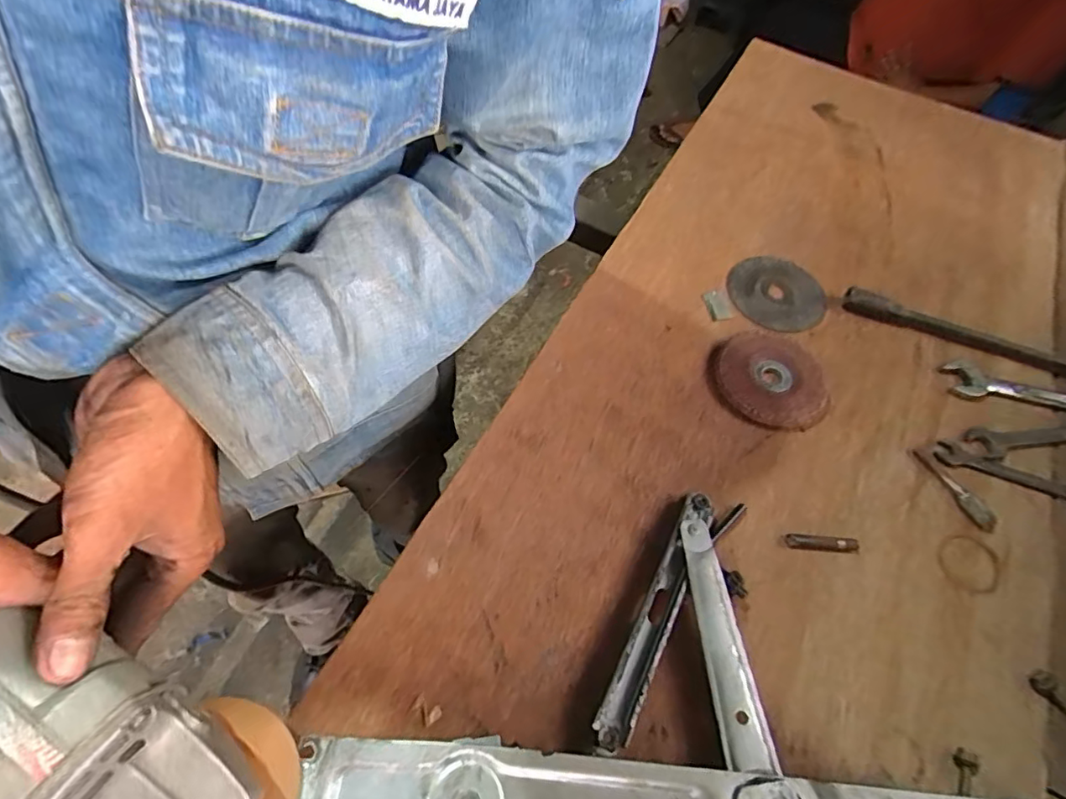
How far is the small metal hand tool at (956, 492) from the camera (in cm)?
38.3
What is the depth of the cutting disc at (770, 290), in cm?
47.6
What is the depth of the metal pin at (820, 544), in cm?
35.7
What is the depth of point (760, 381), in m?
0.42
